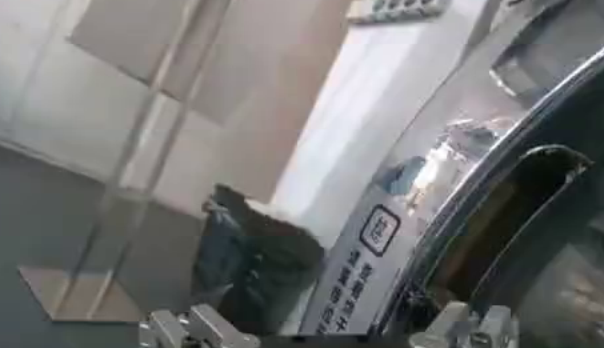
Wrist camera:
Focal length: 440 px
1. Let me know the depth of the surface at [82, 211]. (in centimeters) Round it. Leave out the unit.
208
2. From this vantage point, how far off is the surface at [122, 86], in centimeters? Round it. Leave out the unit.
278
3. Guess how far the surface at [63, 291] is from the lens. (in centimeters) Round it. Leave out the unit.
128
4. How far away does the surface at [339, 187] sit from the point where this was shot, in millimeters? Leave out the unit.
1755
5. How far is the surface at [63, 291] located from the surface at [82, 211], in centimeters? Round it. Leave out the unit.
89
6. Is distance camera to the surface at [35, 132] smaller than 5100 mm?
Yes.
